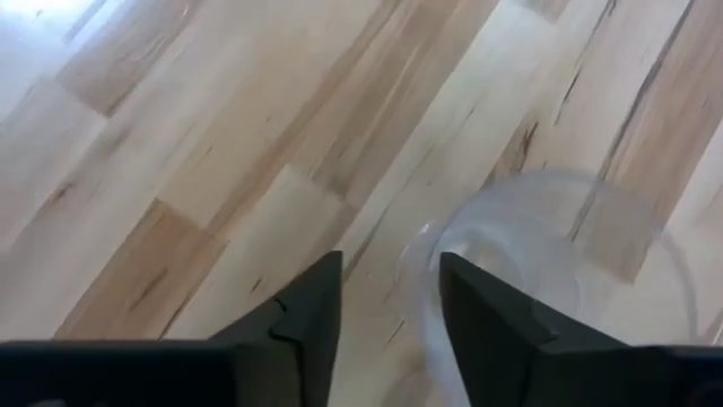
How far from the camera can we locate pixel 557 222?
177 millimetres

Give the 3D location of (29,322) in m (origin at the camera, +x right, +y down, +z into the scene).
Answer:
(-0.152, 0.053, 0.165)

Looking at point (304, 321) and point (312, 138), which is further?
point (312, 138)

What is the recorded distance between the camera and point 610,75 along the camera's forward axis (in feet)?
0.63

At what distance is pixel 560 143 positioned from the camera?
0.18 meters

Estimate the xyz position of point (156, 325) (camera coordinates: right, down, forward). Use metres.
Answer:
(-0.095, 0.054, 0.167)

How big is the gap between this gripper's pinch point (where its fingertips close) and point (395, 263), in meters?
0.06

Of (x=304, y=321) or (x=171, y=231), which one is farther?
(x=171, y=231)

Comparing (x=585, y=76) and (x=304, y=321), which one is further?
(x=585, y=76)

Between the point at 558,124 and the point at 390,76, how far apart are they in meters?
0.09

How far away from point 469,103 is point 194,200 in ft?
0.48

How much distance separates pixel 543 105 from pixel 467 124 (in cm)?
4.2

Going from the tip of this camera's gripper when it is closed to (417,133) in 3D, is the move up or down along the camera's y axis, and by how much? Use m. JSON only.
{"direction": "up", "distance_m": 0.055}

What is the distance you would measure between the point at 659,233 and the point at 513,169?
7.7 centimetres

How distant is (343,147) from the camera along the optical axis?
0.598 ft

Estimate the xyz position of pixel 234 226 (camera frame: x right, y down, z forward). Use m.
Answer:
(-0.062, 0.010, 0.176)

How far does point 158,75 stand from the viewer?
18.8cm

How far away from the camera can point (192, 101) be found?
7.39 inches

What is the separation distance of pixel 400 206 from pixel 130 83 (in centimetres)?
15.2

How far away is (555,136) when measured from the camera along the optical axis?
7.27 inches

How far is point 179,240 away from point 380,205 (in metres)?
0.10

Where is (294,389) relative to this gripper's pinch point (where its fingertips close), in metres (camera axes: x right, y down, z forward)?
(-0.021, 0.008, -0.055)

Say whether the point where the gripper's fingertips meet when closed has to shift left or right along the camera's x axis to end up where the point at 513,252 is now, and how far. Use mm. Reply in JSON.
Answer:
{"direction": "right", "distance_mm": 62}

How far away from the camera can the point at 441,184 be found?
0.589ft

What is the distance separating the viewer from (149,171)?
0.18 metres
